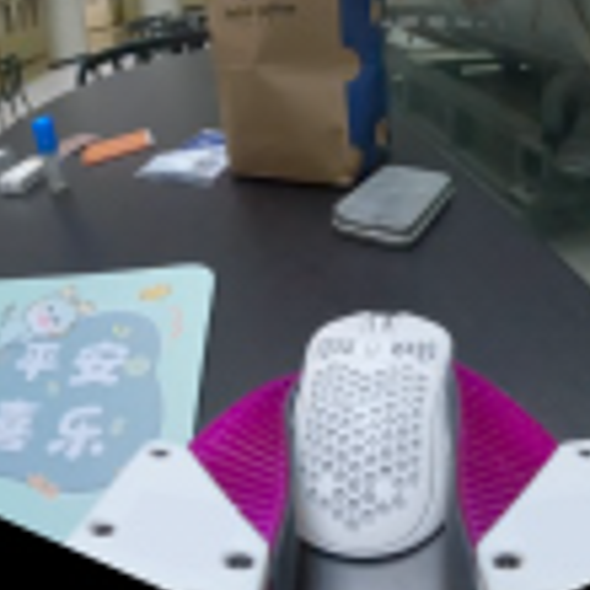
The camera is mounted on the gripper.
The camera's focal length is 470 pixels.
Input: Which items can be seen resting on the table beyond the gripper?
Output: A paper bag, a grey case-like object, a mat, a blue-capped item and an orange packet.
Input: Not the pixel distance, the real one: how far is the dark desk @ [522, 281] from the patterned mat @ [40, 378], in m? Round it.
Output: Around 0.30 m
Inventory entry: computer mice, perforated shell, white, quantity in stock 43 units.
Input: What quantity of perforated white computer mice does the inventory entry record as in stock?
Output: 43 units.
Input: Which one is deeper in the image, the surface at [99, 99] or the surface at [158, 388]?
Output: The surface at [99, 99]
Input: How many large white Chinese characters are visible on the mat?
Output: Four.
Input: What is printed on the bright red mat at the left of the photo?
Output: The mat is light teal, not red; it bears white Chinese characters.
